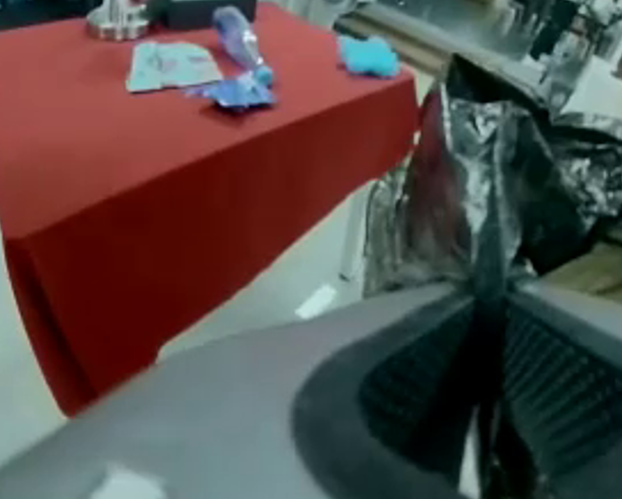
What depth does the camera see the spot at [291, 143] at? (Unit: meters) 0.587 m
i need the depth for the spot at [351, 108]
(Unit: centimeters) 65.0 cm
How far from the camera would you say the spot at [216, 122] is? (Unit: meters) 0.533 m
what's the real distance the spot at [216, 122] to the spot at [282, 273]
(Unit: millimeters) 866 mm
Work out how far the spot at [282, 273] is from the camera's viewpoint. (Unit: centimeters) 135.7 cm
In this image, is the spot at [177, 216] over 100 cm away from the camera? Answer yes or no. no
